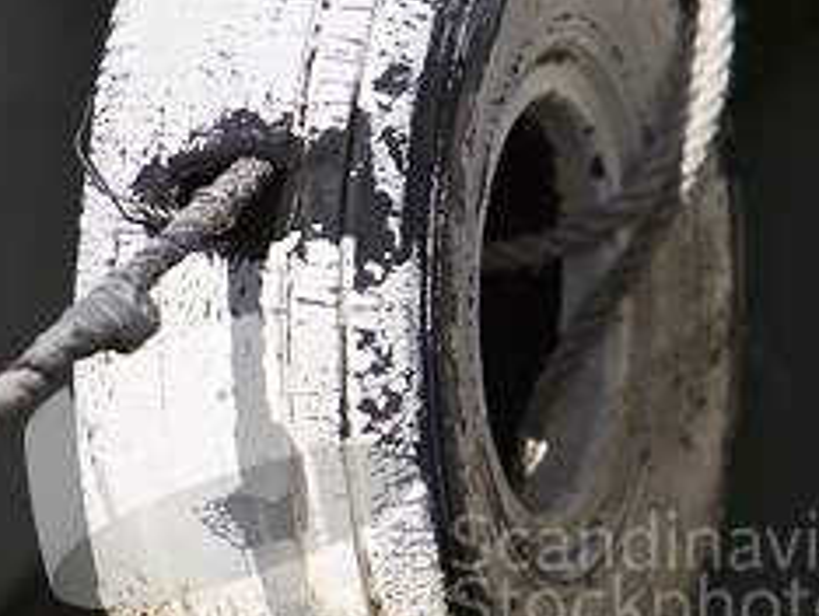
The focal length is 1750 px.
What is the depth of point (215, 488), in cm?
54.8
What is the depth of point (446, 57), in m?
0.547
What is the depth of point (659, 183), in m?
0.681
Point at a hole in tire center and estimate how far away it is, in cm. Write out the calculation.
Location: (519, 292)
Opposite edges: (509, 477), (530, 117)
Size in the image = sqrt((530 - 509)**2 + (477 - 117)**2) = 361 px
Physical size ~ 15.4 cm
Distance from the camera = focal length * physical size / size in the image = 1750 * 15.4 / 361 = 74.7 cm
